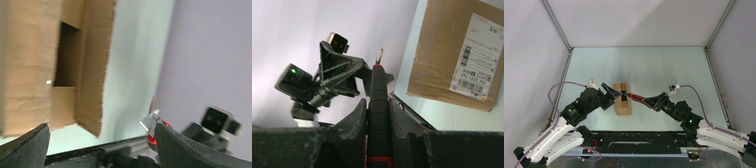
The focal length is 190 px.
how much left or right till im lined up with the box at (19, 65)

Roughly 75 millimeters to the left.

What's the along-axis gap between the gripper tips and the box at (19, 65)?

54 millimeters forward.

